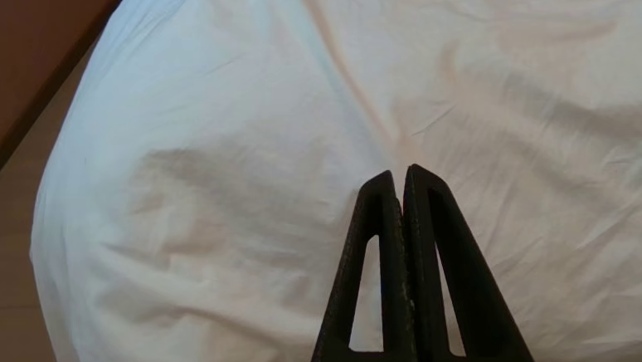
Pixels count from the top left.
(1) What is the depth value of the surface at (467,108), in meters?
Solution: 0.353
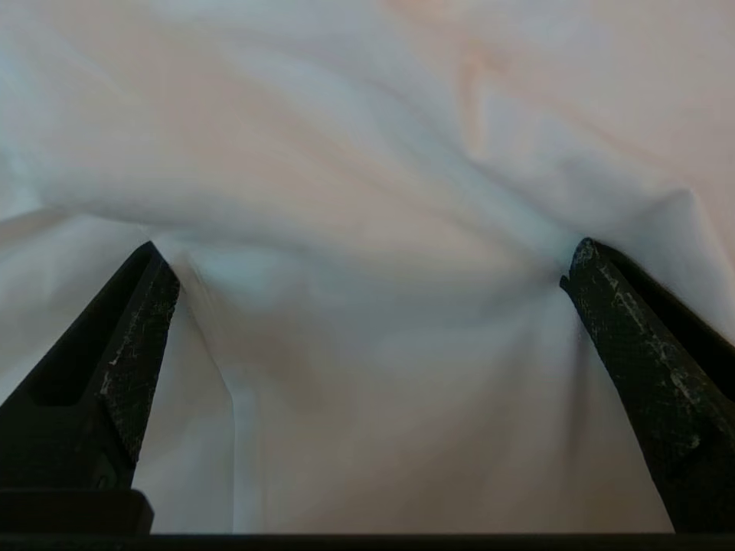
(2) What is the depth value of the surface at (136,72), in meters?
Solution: 0.119
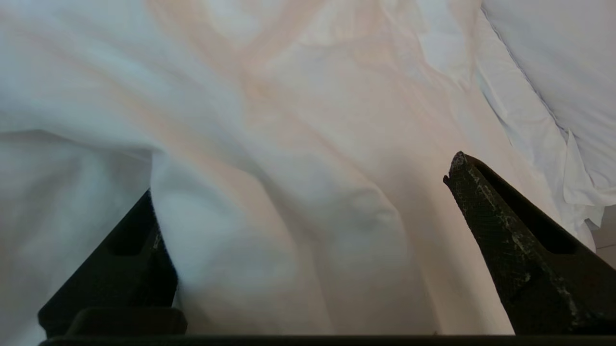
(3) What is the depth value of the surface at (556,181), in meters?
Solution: 0.693
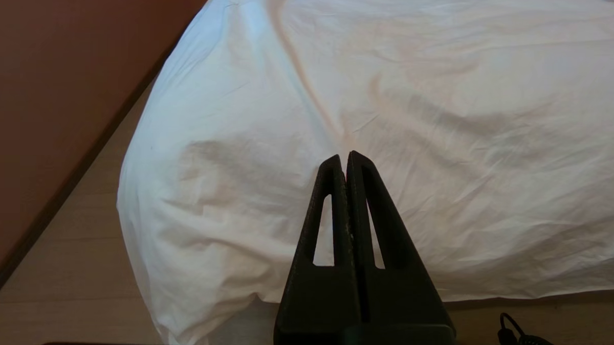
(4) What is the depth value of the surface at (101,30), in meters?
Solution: 1.377
